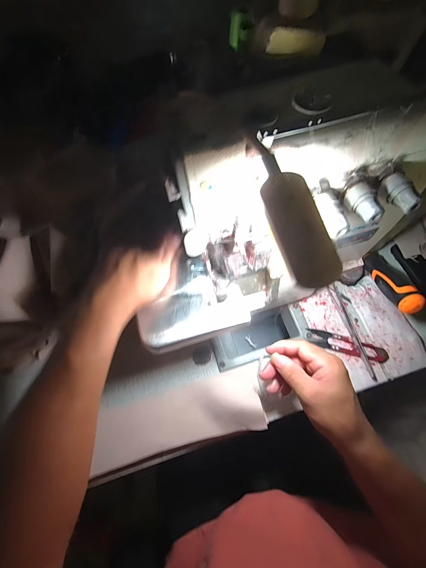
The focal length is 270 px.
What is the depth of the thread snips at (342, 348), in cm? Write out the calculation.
Opposite edges: (305, 335), (388, 357)
Physical span across the view ≈ 11.5 cm
Span in pixels = √((388 − 305)² + (357 − 335)²) = 86 px
Depth = focal length × physical span ÷ span in pixels = 270 × 11.5 ÷ 86 = 36.1 cm
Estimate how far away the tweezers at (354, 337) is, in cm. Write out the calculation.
Opposite edges: (330, 284), (374, 381)
Physical span across the view ≈ 14.5 cm
Span in pixels = √((374 − 330)² + (381 − 284)²) = 107 px
Depth = focal length × physical span ÷ span in pixels = 270 × 14.5 ÷ 107 = 36.6 cm
